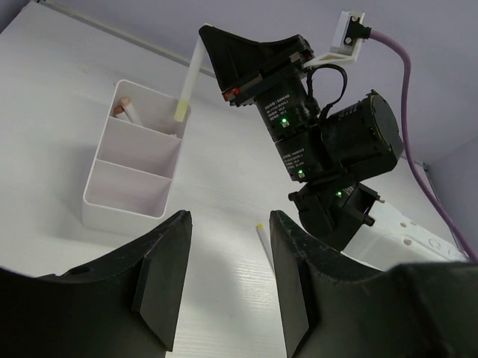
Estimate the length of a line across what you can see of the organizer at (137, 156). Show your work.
Actual size: about 19.2 cm
Edge pixels: (115, 232), (157, 91)
Size in pixels = sqrt((157 - 115)^2 + (232 - 91)^2) = 147 px
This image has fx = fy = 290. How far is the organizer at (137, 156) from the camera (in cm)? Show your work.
Distance from the camera = focal length * actual size / size in pixels = 290 * 19.2 / 147 = 37.9 cm
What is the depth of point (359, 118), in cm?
26.3
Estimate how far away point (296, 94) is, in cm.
28.7
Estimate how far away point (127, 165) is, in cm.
41.6
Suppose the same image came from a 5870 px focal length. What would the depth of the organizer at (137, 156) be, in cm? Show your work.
Distance from the camera = focal length * actual size / size in pixels = 5870 * 19.2 / 147 = 766.7 cm
